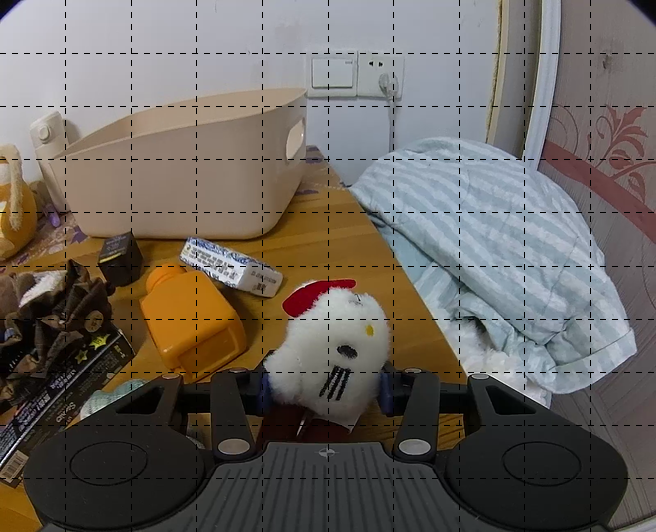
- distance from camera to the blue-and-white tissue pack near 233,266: 188 millimeters
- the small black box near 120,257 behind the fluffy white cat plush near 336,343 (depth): 106 millimeters
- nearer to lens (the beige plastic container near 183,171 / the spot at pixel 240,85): the beige plastic container near 183,171
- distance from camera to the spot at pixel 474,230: 291 millimeters
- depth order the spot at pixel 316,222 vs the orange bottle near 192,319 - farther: the spot at pixel 316,222
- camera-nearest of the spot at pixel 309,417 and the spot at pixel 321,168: the spot at pixel 309,417
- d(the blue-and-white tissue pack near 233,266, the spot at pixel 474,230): 243 millimeters
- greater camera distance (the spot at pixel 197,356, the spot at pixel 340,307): the spot at pixel 197,356
